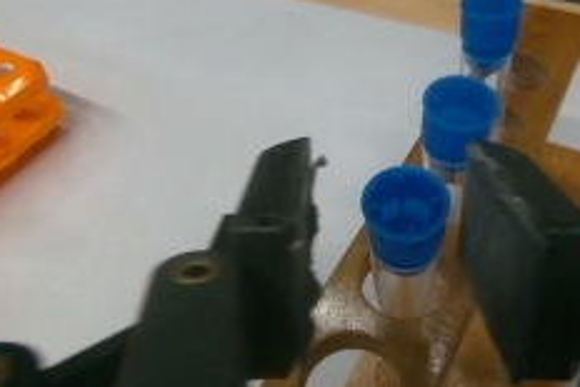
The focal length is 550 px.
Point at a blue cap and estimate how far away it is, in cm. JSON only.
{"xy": [406, 195], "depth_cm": 8.7}
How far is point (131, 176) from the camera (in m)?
0.288
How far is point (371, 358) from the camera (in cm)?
19.3
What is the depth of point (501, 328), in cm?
8.1
